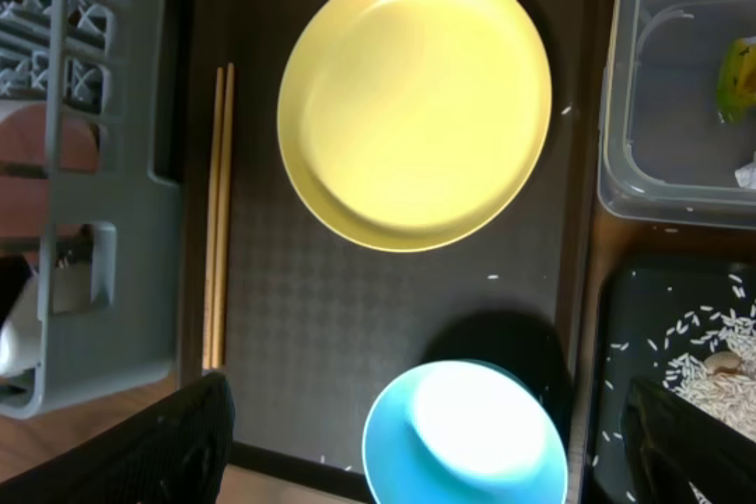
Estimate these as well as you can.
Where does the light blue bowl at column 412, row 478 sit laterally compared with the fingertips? Left: 0.007 m
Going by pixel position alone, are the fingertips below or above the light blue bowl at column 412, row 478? Above
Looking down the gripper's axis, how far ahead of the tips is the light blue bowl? 0.129 m
